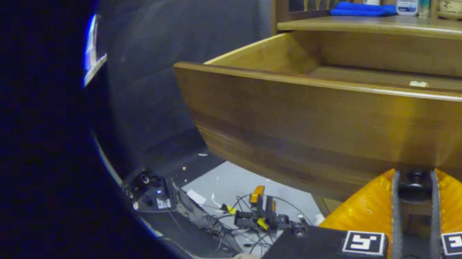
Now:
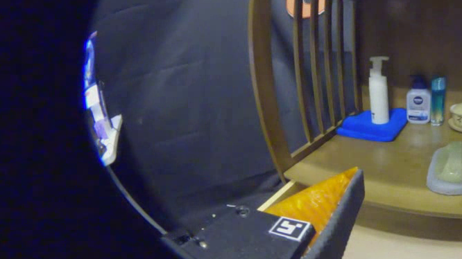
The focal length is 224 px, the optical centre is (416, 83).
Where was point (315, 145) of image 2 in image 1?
[312, 14]
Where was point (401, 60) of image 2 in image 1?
out of view
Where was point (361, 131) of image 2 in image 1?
[354, 9]
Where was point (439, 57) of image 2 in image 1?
out of view
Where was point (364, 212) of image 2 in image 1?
[352, 76]
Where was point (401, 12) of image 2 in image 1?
out of view
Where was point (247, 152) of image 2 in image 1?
hidden
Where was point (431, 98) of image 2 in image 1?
out of view
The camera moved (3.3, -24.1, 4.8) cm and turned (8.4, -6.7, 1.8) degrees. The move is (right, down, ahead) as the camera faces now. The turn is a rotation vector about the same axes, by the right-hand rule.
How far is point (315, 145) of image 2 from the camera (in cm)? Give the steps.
Match in image 1: (312, 14)
Lens distortion: too large to triangulate
Depth ≈ 41.0 cm
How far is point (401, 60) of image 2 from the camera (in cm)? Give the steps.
Match in image 1: out of view, so can't triangulate
Depth ≈ 57.6 cm
